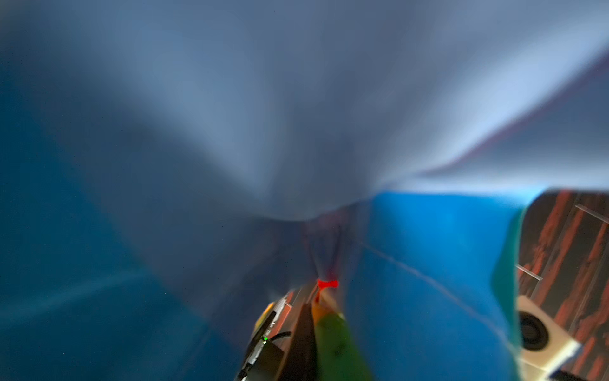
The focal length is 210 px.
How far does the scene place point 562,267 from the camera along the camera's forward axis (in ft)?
1.96

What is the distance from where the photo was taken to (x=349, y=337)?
7.1 centimetres

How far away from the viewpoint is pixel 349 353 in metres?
0.06

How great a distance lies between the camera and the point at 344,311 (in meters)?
0.08

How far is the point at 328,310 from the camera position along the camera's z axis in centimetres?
8.5

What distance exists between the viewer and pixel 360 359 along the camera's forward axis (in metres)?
0.06

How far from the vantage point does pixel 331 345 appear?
0.224 ft
